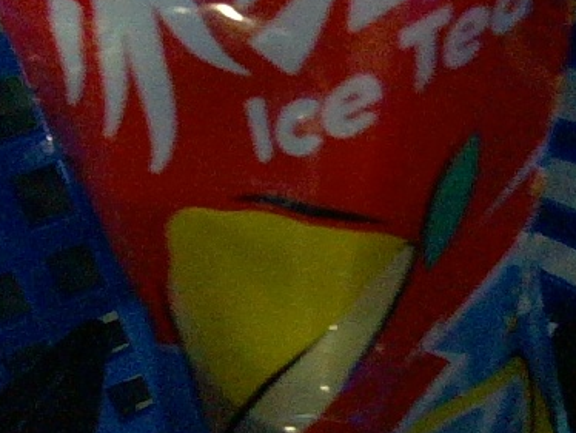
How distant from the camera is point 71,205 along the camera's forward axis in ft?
0.323

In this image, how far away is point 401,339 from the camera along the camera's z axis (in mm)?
68

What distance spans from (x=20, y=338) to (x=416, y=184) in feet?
0.244

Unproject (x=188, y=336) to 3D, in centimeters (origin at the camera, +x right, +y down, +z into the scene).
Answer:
(-1.1, 1.3, 6.8)

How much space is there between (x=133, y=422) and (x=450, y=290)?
7.4 cm

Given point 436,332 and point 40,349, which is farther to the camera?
point 40,349

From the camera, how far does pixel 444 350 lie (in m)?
0.071

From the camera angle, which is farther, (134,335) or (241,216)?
(134,335)

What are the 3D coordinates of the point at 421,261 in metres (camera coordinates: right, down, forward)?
(0.014, 0.005, 0.065)

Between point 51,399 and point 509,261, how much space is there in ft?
0.196

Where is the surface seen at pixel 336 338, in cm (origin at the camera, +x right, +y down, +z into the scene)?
(0.5, 1.3, 6.6)

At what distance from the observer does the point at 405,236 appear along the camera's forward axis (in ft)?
0.206

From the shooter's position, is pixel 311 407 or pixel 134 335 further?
pixel 134 335

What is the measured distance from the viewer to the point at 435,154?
6.1 centimetres

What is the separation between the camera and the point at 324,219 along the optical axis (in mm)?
61

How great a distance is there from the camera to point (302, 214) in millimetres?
61

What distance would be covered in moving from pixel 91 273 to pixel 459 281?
0.063m

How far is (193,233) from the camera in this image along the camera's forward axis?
0.205ft

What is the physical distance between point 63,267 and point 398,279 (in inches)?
2.38

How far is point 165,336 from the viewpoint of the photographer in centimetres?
6.9
